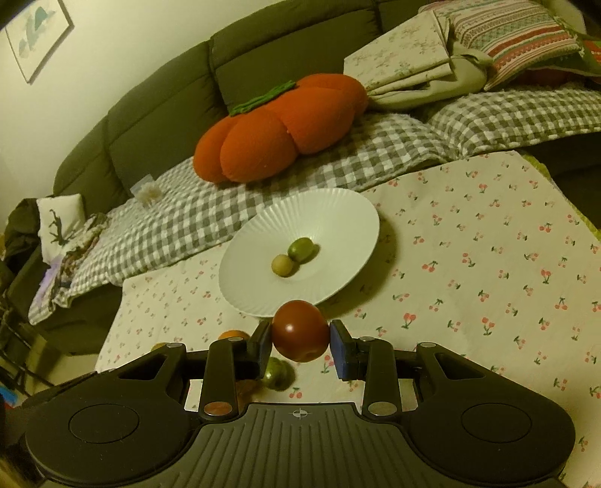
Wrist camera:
Question: What's the front-to-back distance from the red tomato @ (299, 330) to the spot at pixel (476, 129), relative to the camera? Answer in a sentence.
Answer: Along the viewing axis, the spot at pixel (476, 129) lies beyond the red tomato @ (299, 330) by 21.4 centimeters.

Question: What depth would a depth sensor at the camera report for the spot at pixel (506, 409)? Answer in a sentence.
Answer: From where the picture was taken, the spot at pixel (506, 409) is about 4.7 centimeters away.

Question: Along the viewing direction, how far away is the spot at pixel (289, 39)? Answer in a sentence.
Answer: The camera is separated from the spot at pixel (289, 39) by 67.7 centimeters.

Question: Depth check: is the spot at pixel (152, 229) in front of the spot at pixel (341, 386) from the camera's point of view? True or false?
Answer: false

Question: Depth-wise, the spot at pixel (328, 295) or the spot at pixel (534, 354): which comes first? Answer in a sentence.
Answer: Of the spot at pixel (328, 295) and the spot at pixel (534, 354), the shallower in depth is the spot at pixel (534, 354).

